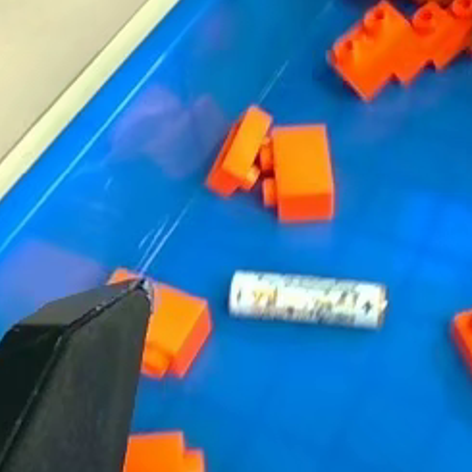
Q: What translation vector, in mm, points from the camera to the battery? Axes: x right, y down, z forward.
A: -21, 8, 218
